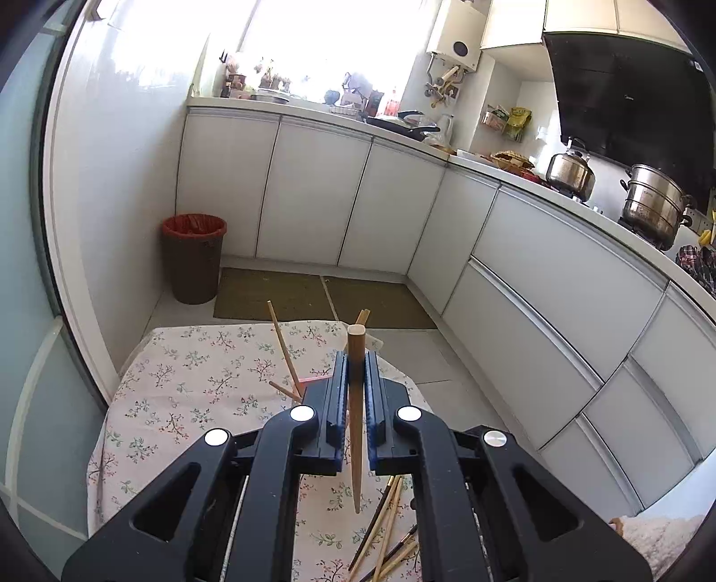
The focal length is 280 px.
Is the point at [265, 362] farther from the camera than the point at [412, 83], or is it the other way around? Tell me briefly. the point at [412, 83]
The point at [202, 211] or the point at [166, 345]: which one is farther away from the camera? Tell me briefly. That would be the point at [202, 211].
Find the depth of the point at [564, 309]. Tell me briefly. About 658 mm.
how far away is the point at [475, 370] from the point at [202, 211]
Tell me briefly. Around 1336 mm.
